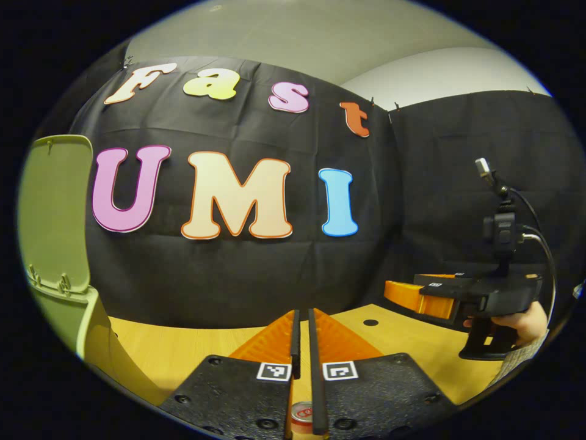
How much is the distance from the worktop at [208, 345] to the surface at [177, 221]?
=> approx. 393 millimetres
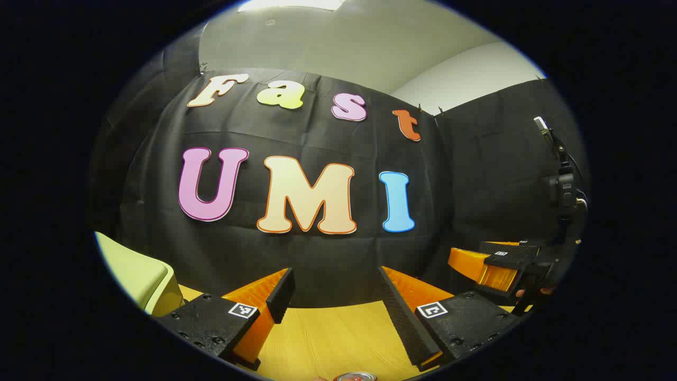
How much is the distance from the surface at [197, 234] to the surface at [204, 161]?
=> approx. 288 millimetres
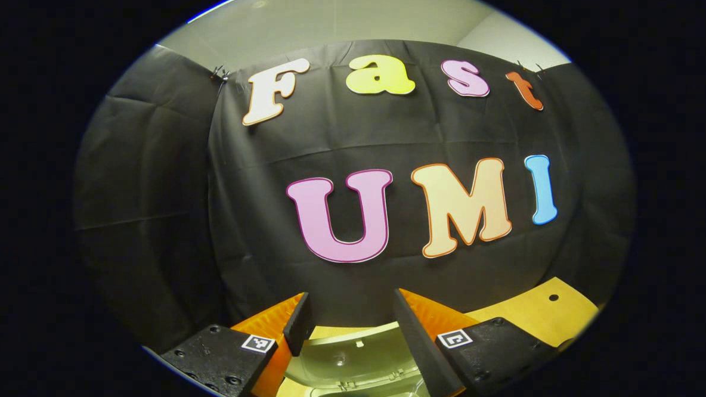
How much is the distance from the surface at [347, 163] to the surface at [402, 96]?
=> approx. 305 millimetres
